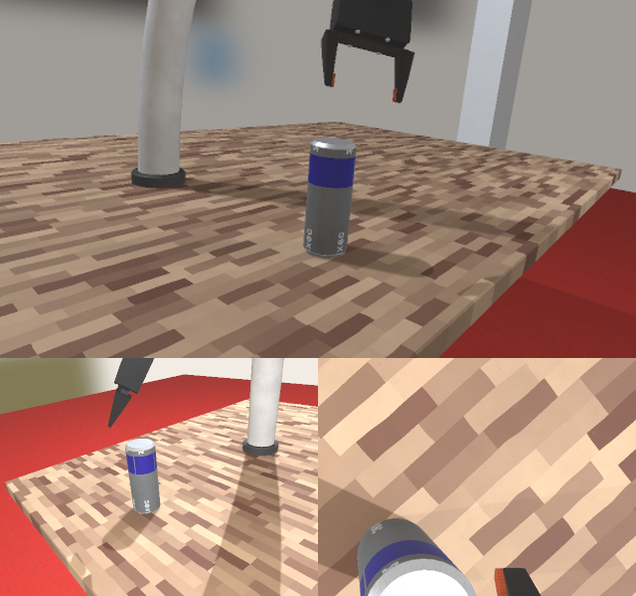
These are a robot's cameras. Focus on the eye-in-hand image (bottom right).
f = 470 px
The camera sees pixel (x=457, y=397) at a depth of 34 centimeters.
Pixel (x=606, y=394) has a depth from the camera of 37 centimeters.
Pixel (x=484, y=382) appears at a camera distance of 34 centimeters.
Pixel (x=549, y=543) sits 36 centimeters from the camera.
The scene depth at pixel (x=482, y=433) is 34 centimeters.
Along the camera's viewing axis, pixel (x=348, y=362) is 32 centimeters out.
distance from pixel (x=430, y=448) to pixel (x=482, y=433) is roughly 4 centimeters
